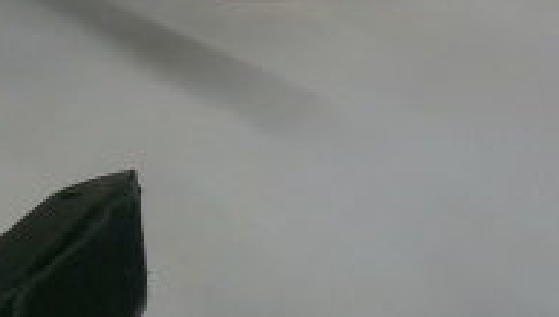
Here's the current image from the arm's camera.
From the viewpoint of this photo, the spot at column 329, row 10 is 31.8 centimetres away.
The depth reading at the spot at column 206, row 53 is 29.9 centimetres.
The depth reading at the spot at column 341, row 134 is 24.8 centimetres.
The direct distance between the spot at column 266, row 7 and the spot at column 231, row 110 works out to 8.5 centimetres.
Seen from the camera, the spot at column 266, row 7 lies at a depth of 32.6 centimetres.
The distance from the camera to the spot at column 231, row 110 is 26.5 centimetres.
